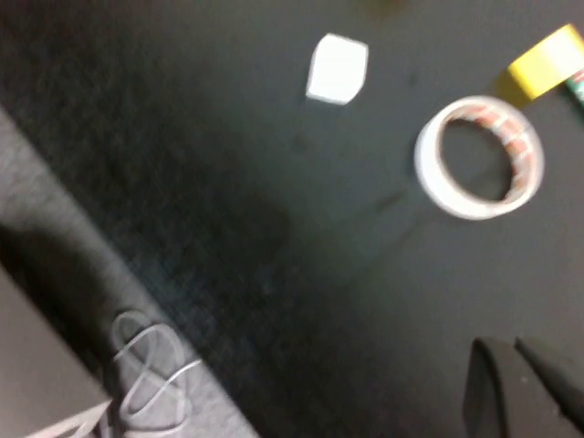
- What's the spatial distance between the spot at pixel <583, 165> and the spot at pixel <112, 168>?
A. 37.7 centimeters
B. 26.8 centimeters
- A. 37.7 centimeters
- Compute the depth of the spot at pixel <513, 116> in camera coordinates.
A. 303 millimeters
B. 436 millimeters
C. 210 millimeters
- B. 436 millimeters
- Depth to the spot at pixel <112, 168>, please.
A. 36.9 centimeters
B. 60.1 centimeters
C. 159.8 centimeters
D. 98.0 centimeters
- A. 36.9 centimeters
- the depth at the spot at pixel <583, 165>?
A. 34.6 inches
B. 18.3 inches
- B. 18.3 inches
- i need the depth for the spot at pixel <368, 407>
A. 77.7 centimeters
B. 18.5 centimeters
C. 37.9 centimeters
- C. 37.9 centimeters
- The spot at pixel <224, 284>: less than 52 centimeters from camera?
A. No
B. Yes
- B. Yes
